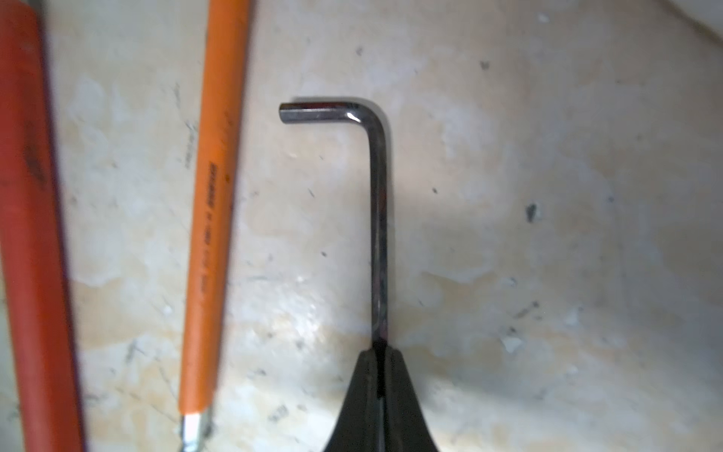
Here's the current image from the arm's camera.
(1) So how far away from us is pixel <456, 331> in this picture?
A: 429 millimeters
B: 198 millimeters
C: 92 millimeters
Solution: C: 92 millimeters
(2) Tell me the distance from the camera to the orange key at <213, 234>.
A: 137 millimeters
B: 88 millimeters
Solution: B: 88 millimeters
(3) Estimate depth: pixel <665, 157>.
A: 84 millimeters
B: 49 millimeters
C: 143 millimeters
Solution: A: 84 millimeters
(4) distance the black key at <377, 203> and pixel <72, 374>
A: 135 millimeters
B: 56 millimeters
C: 87 millimeters
Solution: A: 135 millimeters
(5) what is distance of the black key at <377, 203> to the camera
A: 89 millimeters
B: 30 millimeters
C: 62 millimeters
D: 43 millimeters
Solution: A: 89 millimeters
(6) How much distance separates the camera from pixel <304, 284>?
A: 183 millimeters
B: 93 millimeters
Solution: B: 93 millimeters
(7) How far into the scene is pixel <72, 374>, counting from the camera?
A: 457 millimeters
B: 214 millimeters
C: 978 millimeters
D: 100 millimeters
Solution: D: 100 millimeters
